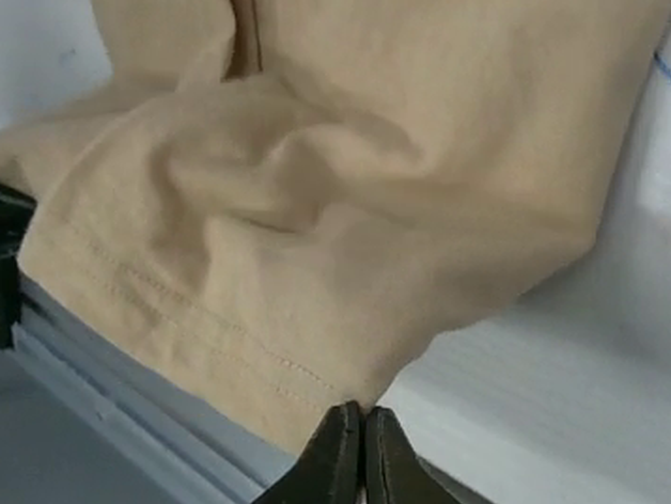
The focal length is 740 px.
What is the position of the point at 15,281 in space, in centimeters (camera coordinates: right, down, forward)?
(-17.6, 1.7, 41.5)

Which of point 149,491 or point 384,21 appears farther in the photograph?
point 149,491

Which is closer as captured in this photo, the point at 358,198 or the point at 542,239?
the point at 542,239

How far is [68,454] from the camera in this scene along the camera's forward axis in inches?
16.62

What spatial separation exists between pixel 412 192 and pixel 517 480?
9.4cm

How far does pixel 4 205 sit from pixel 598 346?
8.08 inches

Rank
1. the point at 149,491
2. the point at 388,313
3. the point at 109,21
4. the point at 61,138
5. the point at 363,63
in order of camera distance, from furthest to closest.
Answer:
the point at 149,491
the point at 109,21
the point at 61,138
the point at 363,63
the point at 388,313

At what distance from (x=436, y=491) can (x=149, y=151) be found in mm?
146

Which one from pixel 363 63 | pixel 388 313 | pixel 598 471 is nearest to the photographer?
pixel 388 313

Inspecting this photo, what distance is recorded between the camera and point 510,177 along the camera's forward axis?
0.636 feet

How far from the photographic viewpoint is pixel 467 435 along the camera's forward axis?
0.230 m

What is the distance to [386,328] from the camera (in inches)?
6.46

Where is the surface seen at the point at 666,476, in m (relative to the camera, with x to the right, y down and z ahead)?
(0.088, 0.059, 0.187)

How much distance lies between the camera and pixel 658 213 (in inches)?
6.97

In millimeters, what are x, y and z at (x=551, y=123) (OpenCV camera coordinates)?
(53, -31, 184)

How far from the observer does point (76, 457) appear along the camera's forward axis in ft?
1.364

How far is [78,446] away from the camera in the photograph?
41.0cm

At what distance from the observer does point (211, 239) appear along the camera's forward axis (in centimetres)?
20.2

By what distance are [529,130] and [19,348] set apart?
13.67 inches

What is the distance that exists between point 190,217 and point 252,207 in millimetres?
18

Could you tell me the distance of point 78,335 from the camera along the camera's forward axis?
1.254 ft

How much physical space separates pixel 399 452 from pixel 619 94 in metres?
0.108

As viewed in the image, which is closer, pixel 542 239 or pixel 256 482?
pixel 542 239
